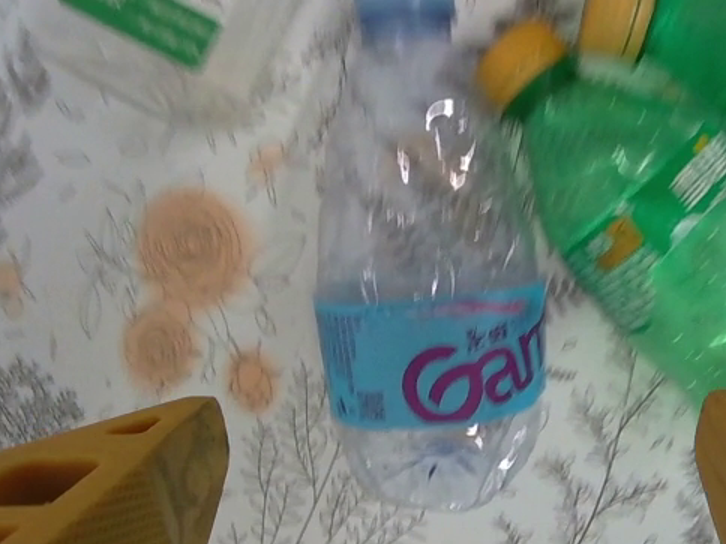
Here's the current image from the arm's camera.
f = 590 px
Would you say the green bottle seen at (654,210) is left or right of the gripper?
Right.
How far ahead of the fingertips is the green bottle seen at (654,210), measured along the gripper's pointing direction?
About 70mm.
